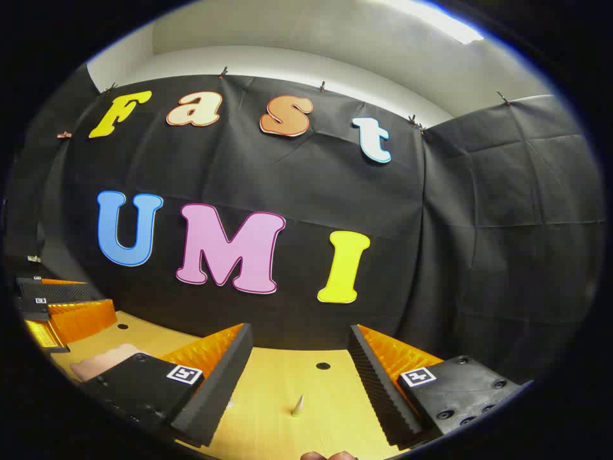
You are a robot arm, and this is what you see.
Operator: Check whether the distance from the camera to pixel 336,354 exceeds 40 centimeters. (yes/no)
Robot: Yes
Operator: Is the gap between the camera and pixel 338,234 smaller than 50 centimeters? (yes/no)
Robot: No
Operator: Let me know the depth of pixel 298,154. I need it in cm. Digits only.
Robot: 71.8
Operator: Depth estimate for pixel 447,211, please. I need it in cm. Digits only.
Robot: 74.7
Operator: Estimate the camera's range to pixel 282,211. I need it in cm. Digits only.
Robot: 67.4
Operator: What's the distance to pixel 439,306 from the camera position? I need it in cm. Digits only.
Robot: 67.0
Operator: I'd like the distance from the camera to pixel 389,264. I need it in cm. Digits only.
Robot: 76.7
